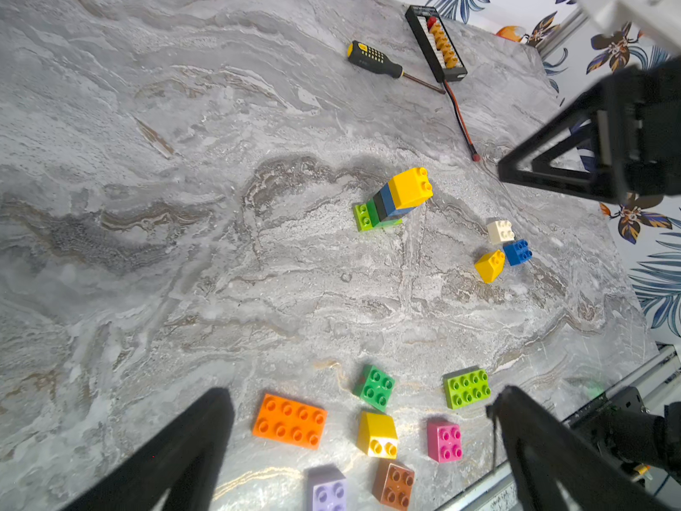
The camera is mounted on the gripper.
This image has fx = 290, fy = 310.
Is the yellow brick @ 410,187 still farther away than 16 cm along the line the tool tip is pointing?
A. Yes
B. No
A
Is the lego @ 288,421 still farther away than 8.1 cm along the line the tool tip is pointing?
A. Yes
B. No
A
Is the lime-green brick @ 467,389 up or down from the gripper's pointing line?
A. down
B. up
A
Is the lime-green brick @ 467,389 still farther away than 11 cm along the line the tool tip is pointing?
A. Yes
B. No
A
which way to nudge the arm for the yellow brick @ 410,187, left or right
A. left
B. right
B
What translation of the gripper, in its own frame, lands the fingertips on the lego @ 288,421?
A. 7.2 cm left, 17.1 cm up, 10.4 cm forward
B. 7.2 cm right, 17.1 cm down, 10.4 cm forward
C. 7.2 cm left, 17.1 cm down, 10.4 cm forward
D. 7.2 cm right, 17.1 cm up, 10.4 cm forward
C
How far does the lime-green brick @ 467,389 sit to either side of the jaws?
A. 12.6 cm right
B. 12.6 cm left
A
